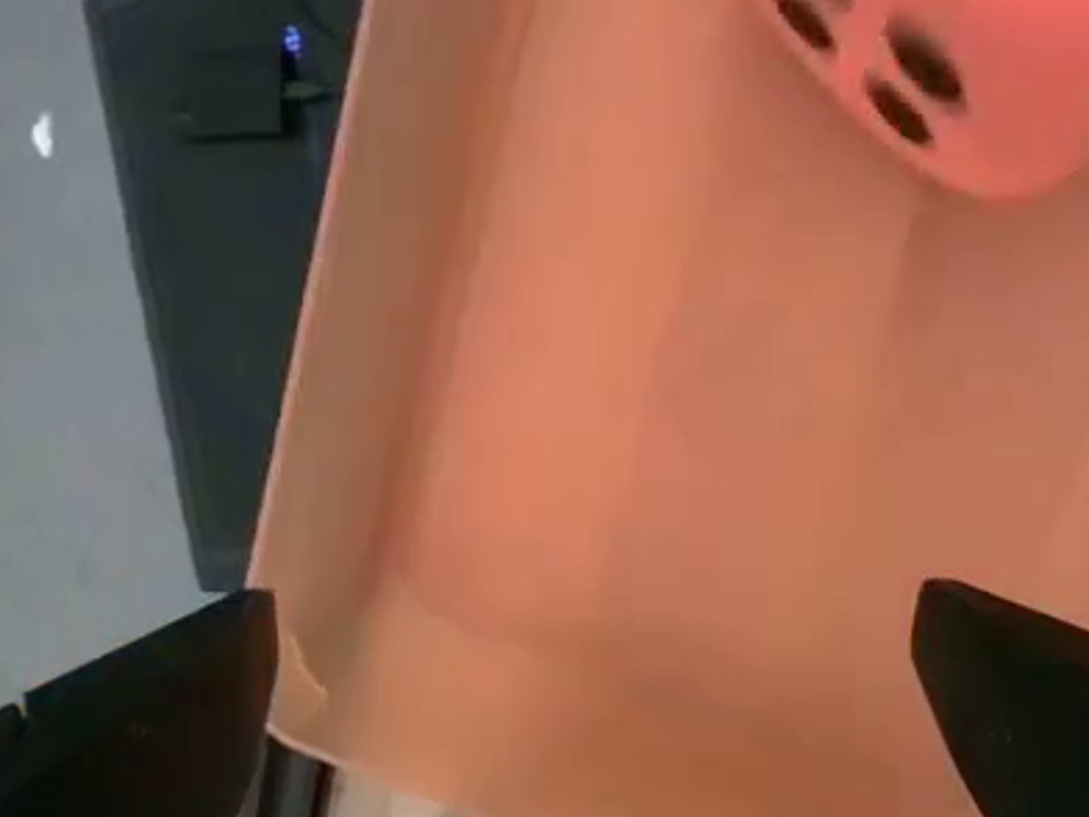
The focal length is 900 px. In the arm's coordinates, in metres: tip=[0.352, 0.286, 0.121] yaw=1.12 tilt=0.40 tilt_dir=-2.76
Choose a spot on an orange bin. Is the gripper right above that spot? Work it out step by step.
Orange bin: pixel (718, 382)
Where the gripper would land: (696, 491)
Gap right in the image ≈ 0.005 m
Gap up in the image ≈ 0.027 m
Image right, in the arm's axes = (cos(yaw), sin(yaw)) = (cos(1.12), sin(1.12)) = (0.436, 0.900)
Image up, in the arm's axes = (-sin(yaw), cos(yaw)) = (-0.900, 0.436)
Move = gap right × image right + gap up × image up = 0.005 × (0.436, 0.900) + 0.027 × (-0.900, 0.436) = (-0.022, 0.016) m
Goal = tip + move = (0.352, 0.286) + (-0.022, 0.016) = (0.330, 0.302) m
Length of the move = √((-0.022)² + 0.016²) = 0.027 m
Lined up (within 0.02 m)? 0.027 ≥ 0.02, so no
